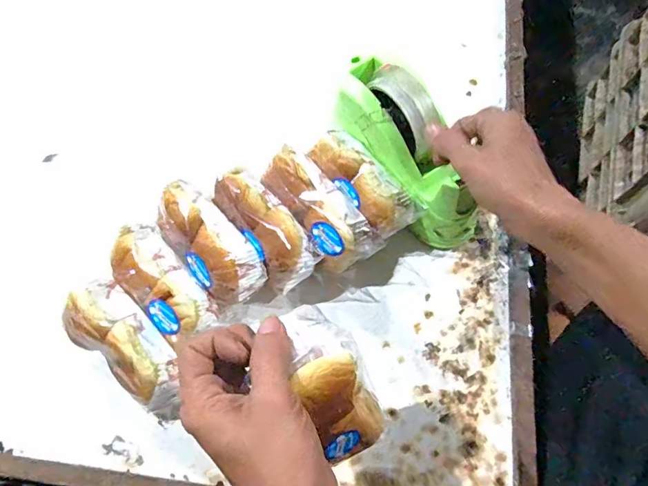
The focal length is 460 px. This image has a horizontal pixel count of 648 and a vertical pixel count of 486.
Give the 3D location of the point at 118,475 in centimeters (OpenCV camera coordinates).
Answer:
(-18.7, 21.2, 41.7)

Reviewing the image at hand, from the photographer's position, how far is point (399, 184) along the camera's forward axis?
452mm

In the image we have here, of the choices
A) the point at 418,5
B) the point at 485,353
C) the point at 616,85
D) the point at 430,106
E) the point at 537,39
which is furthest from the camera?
the point at 537,39

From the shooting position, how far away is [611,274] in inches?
12.00

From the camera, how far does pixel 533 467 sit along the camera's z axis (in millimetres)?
404

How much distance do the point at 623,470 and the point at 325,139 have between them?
38.5 centimetres

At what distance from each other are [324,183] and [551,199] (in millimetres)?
203

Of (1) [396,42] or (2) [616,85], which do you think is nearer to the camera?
(1) [396,42]

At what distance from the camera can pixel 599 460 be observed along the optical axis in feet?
1.26

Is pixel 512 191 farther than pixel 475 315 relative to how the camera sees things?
No

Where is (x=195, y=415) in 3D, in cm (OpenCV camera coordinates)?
(-7.1, 9.6, 25.4)

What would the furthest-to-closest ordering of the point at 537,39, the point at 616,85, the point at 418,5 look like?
the point at 537,39, the point at 616,85, the point at 418,5

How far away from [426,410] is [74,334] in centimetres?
32.9

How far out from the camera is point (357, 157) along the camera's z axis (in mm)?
446

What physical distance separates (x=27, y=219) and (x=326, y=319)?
0.35 metres

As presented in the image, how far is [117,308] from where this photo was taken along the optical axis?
1.349ft

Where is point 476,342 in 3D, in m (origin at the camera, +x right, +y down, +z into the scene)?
(0.151, 0.099, 0.453)

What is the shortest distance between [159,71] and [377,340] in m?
0.42

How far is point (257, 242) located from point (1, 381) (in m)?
0.29

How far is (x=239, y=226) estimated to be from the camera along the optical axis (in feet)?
1.44

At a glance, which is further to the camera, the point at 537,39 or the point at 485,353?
the point at 537,39

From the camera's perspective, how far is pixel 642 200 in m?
0.61

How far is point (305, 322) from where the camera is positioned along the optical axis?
1.528 ft
